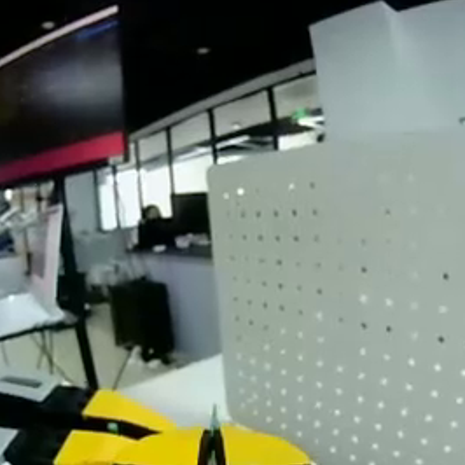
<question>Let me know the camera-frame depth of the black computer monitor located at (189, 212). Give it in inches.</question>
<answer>The estimated depth of the black computer monitor located at (189, 212) from the camera is 119.9 inches.</answer>
